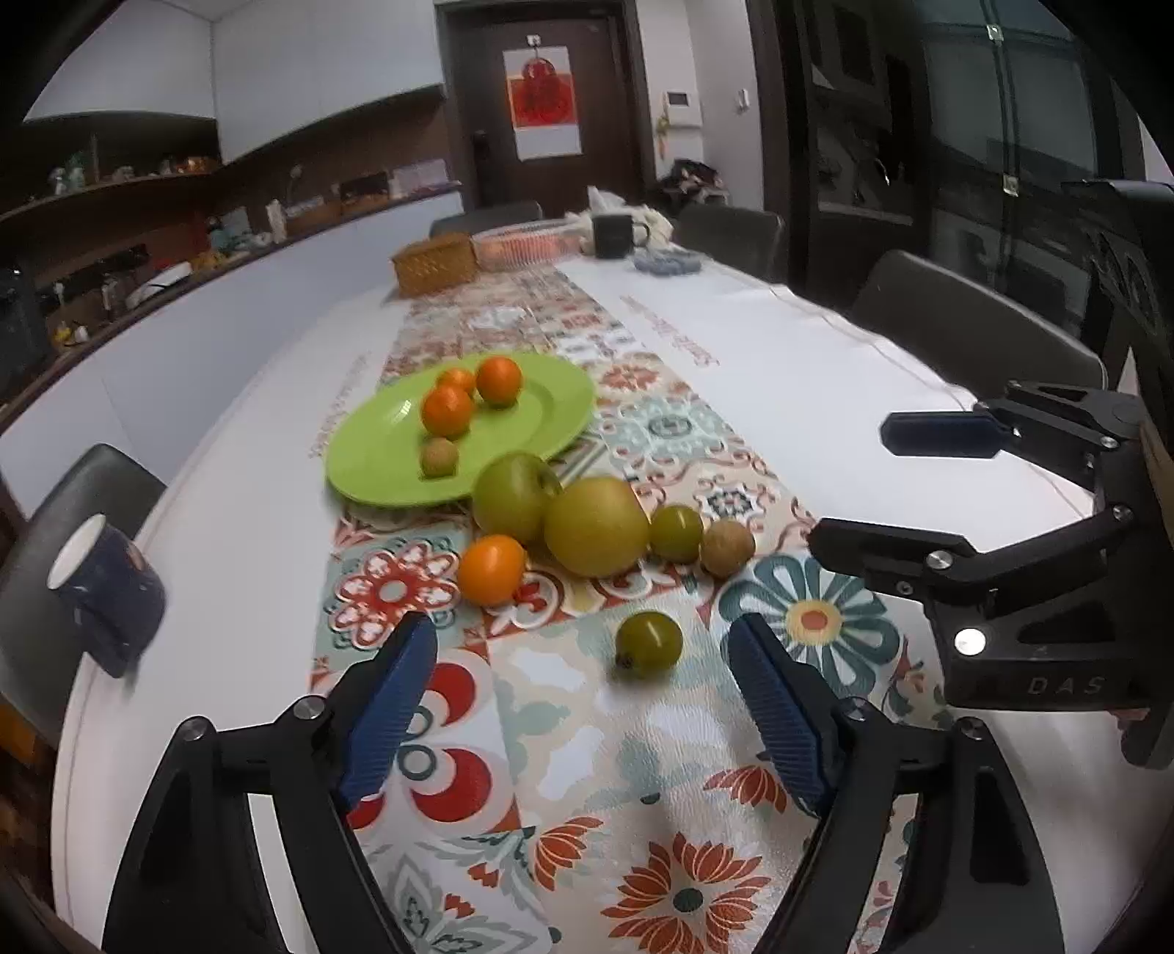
Question: Find the depth of the lone green fruit at (648, 641). In cm, please.
Answer: Around 17.3 cm.

Question: please estimate depth for the small green fruit at (676, 534)
In cm, please.
Answer: Looks like 22.2 cm.

Question: which one closer to camera, the pear at (596, 525) or the pink basket at (522, 246)?
Answer: The pear sits closer.

Question: Compare the depth of the green apple at (514, 496) and the green plate at (367, 456); which is closer to the camera?
Answer: The green apple, it seems.

Question: Of the black mug at (617, 233) and the small brown fruit at (439, 457), which sits deeper in the scene?
Answer: Probably the black mug.

